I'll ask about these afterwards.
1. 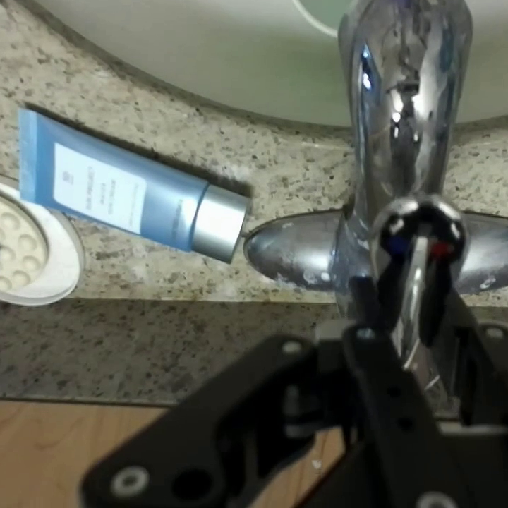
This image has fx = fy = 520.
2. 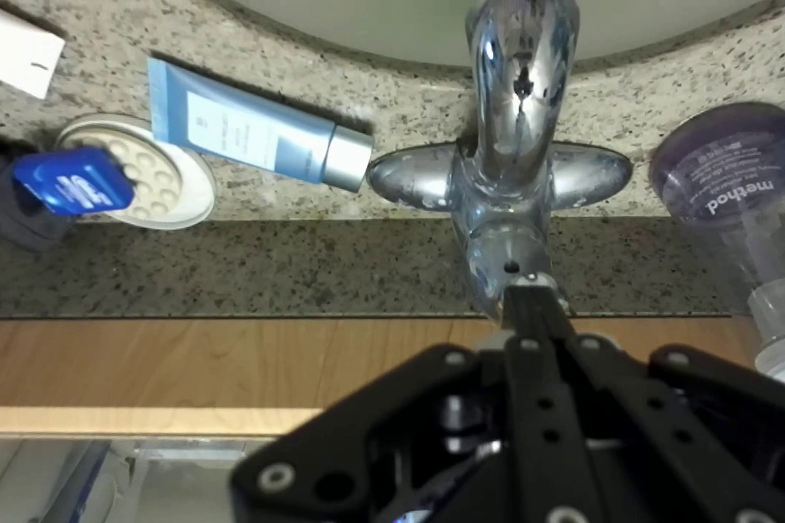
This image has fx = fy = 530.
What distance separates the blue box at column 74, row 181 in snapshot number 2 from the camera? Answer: 29.7 cm
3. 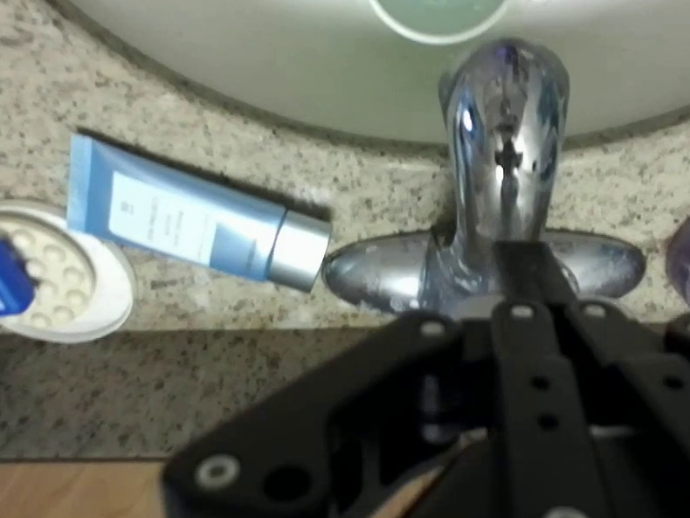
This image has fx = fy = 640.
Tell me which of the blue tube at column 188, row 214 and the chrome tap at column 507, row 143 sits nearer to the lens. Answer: The chrome tap
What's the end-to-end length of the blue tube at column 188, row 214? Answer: 11.9 cm
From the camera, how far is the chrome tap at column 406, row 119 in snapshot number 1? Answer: 16.2 cm
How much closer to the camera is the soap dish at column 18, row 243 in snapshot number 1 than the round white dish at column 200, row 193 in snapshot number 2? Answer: 5.0 cm
